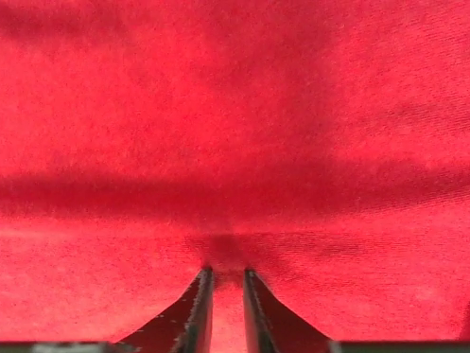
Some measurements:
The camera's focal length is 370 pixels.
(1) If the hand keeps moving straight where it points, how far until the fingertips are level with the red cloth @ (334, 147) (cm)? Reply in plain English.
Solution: 1.6 cm forward.
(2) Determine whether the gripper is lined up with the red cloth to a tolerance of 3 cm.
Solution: no
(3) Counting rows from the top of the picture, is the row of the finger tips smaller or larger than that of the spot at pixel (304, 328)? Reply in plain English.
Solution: The row number is smaller for the finger tips.
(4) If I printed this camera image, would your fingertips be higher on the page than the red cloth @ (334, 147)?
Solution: No.
